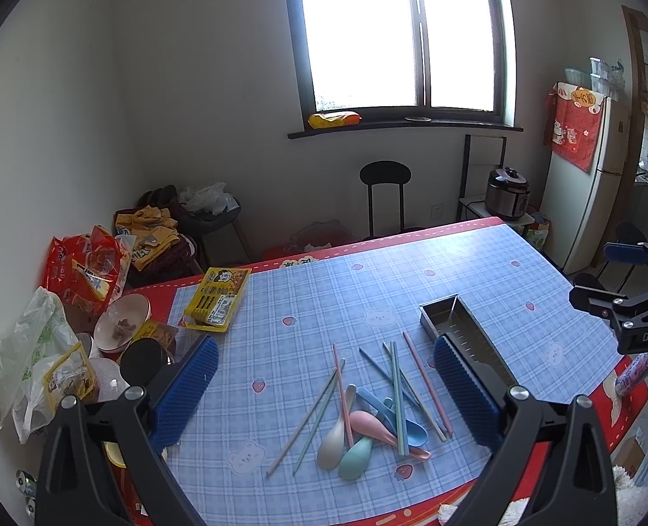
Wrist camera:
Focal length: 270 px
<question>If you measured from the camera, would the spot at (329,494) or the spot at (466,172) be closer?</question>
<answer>The spot at (329,494).</answer>
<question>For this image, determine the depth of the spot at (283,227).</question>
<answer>57.5 inches.</answer>
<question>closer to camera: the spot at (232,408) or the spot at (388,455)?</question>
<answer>The spot at (388,455).</answer>
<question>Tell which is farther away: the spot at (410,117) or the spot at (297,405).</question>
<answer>The spot at (410,117).</answer>
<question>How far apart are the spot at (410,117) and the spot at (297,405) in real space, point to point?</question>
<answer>57.1 inches.</answer>
